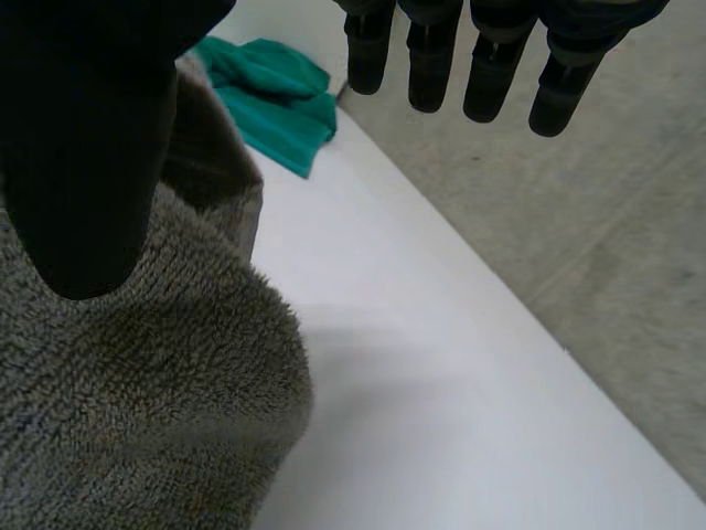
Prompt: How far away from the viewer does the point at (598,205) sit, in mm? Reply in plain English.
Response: From the lens, the point at (598,205) is about 531 millimeters away.

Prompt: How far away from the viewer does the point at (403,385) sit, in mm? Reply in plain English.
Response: From the lens, the point at (403,385) is about 282 millimeters away.

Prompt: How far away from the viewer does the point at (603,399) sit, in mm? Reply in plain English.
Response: From the lens, the point at (603,399) is about 488 millimeters away.

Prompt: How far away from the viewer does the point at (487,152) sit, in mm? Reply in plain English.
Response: From the lens, the point at (487,152) is about 649 millimeters away.

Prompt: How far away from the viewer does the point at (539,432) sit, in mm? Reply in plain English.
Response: From the lens, the point at (539,432) is about 340 millimeters away.

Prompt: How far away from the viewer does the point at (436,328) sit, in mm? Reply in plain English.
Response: From the lens, the point at (436,328) is about 374 millimeters away.

